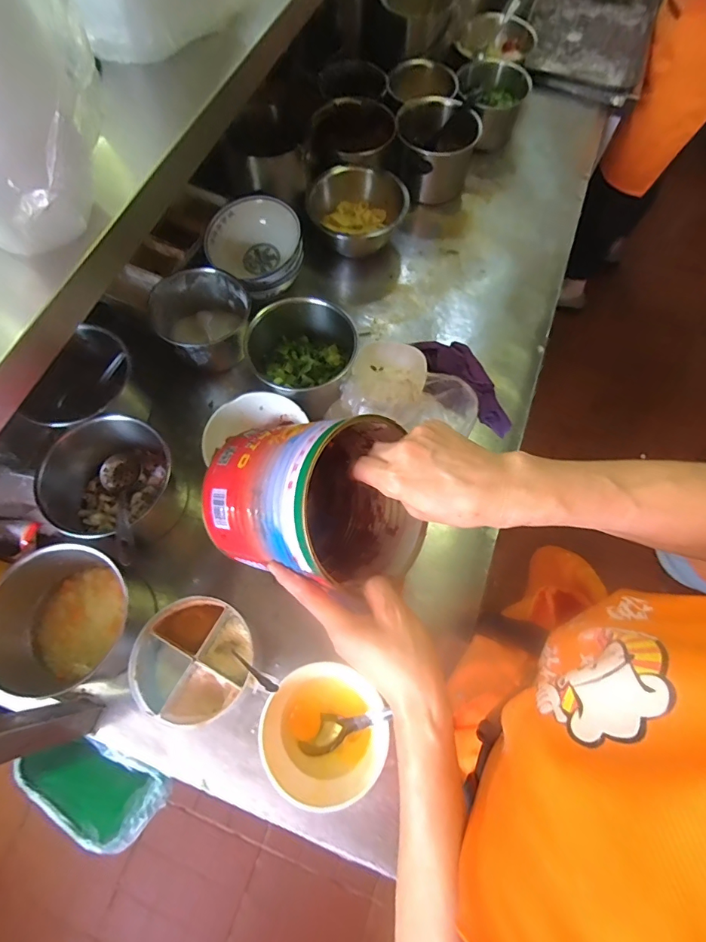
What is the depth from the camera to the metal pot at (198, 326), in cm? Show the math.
Edges: (204, 267), (204, 371)
True size across the line of sight ≈ 16.7 cm
Apparent size = 371 - 267 = 104 px
Focal length ≈ 430 px
Depth = focal length * true size / apparent size = 430 * 16.7 / 104 = 69.0 cm
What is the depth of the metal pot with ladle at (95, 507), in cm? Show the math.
Edges: (33, 490), (187, 489)
True size across the line of sight ≈ 20.3 cm
Apparent size = sqrt((187 - 33)^2 + (490 - 489)^2) = 154 px
Depth = focal length * true size / apparent size = 430 * 20.3 / 154 = 56.7 cm
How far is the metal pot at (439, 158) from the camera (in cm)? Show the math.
Edges: (435, 96), (435, 207)
True size across the line of sight ≈ 21.5 cm
Apparent size = 207 - 96 = 111 px
Depth = focal length * true size / apparent size = 430 * 21.5 / 111 = 83.3 cm
